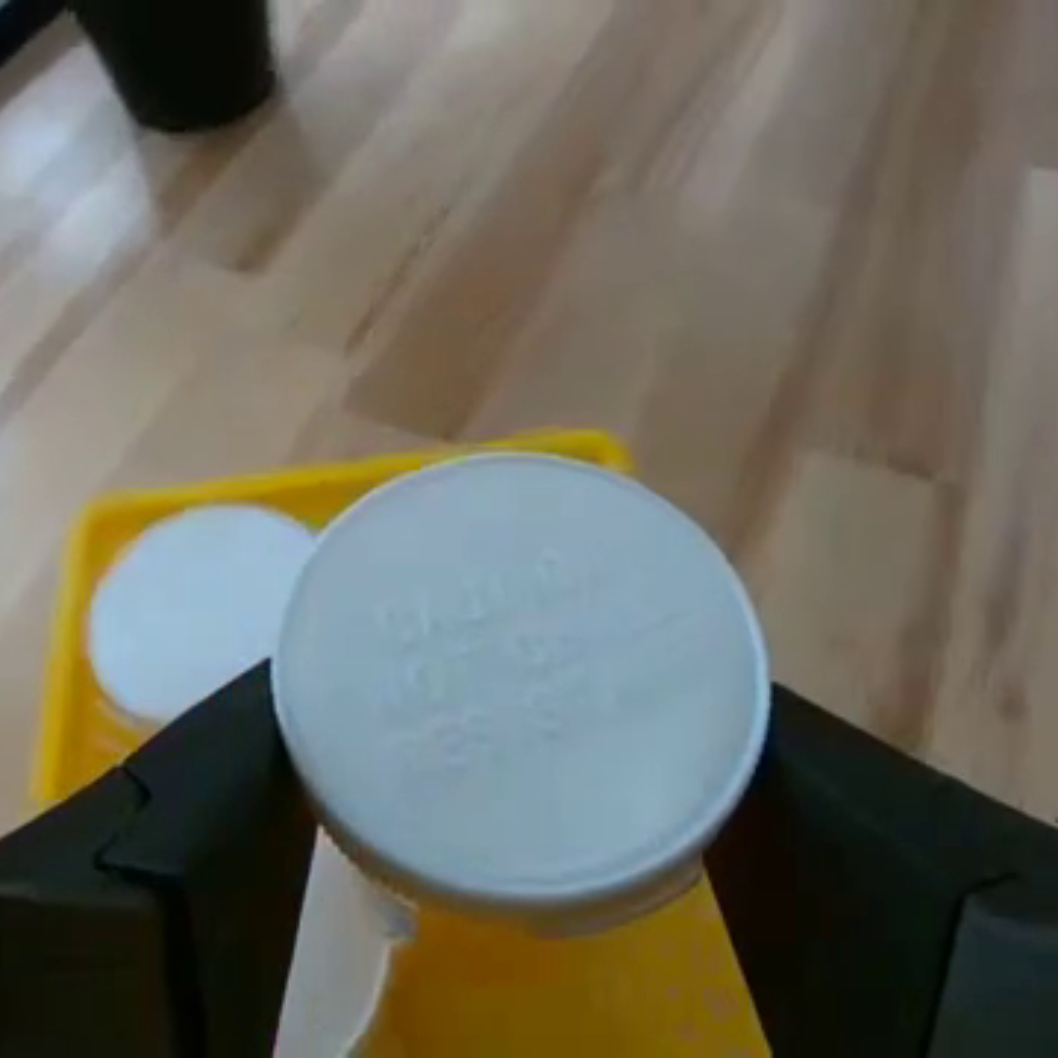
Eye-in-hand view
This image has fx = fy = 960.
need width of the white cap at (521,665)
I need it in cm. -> Around 4.2 cm
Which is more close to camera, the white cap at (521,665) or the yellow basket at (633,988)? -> The white cap
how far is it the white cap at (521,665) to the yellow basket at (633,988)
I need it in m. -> Around 0.125 m
